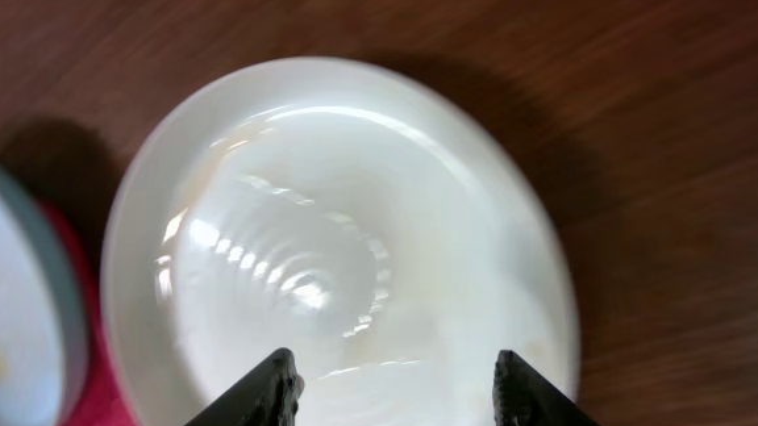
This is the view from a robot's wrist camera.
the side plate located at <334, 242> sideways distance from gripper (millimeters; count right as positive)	-24
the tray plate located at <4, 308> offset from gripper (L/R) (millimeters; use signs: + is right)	-226
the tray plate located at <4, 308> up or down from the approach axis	down
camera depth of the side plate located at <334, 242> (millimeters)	171
